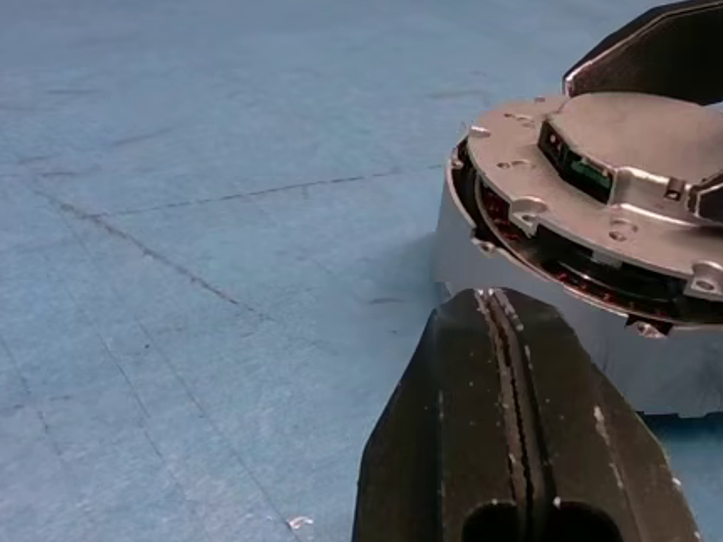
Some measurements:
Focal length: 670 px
(1) depth from camera for the lid located at [655, 171]
Round it.
Solution: Estimated at 13cm.
(2) depth from camera for pixel [447, 401]
Round it.
Solution: Estimated at 7cm.
(3) depth from camera for pixel [529, 24]
Round it.
Solution: Estimated at 37cm.
(4) depth from camera for pixel [27, 480]
Round it.
Solution: Estimated at 12cm.
